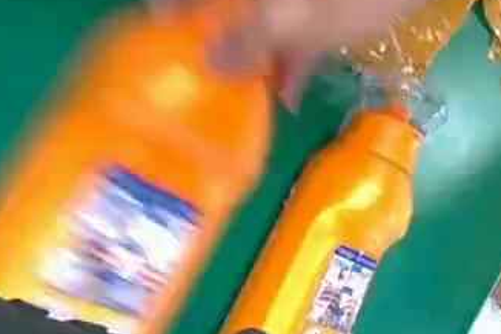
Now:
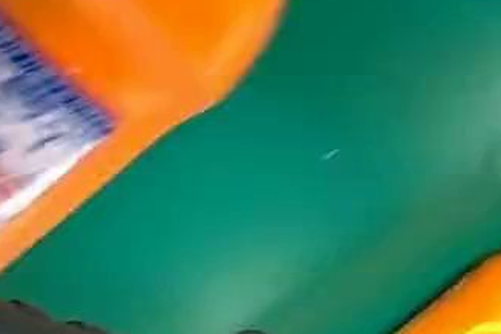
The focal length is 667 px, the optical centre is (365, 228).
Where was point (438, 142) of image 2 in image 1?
hidden
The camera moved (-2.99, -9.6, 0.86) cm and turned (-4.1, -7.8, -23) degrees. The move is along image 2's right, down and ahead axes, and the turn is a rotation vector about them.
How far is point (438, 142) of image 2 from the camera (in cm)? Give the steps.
Same point in image 1: hidden, so can't triangulate
Depth by eye ≈ 33.9 cm
